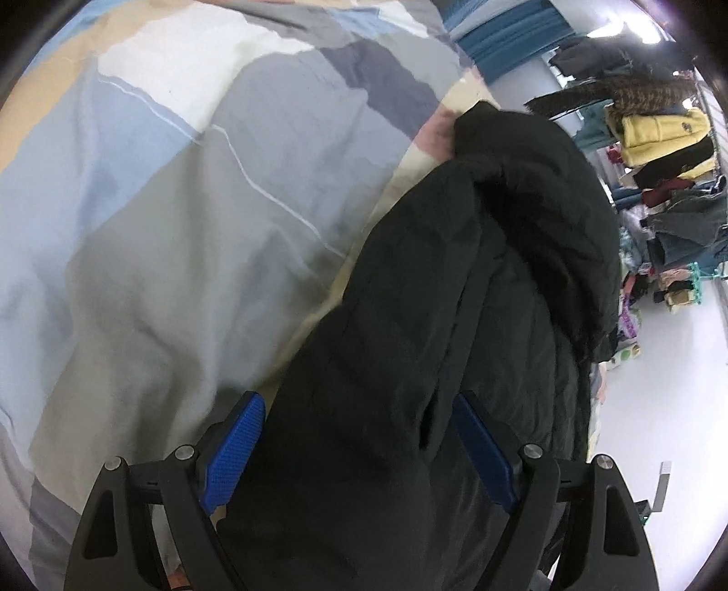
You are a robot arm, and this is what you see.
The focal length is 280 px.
Input: What's the depth of point (324, 358) in this frame?
a: 13.2 cm b: 6.4 cm
Output: a
Input: What's the depth of point (293, 152) in this frame?
a: 18.2 cm b: 37.4 cm
Output: a
Input: What's the depth of point (377, 111) in this frame?
a: 54.5 cm b: 24.8 cm c: 36.8 cm
Output: b
Input: What's the depth of point (219, 498) in this frame?
a: 3.7 cm b: 6.5 cm c: 2.2 cm d: 1.2 cm
Output: b
Input: What's the depth of point (376, 123) in this frame?
a: 24.0 cm b: 50.9 cm
Output: a
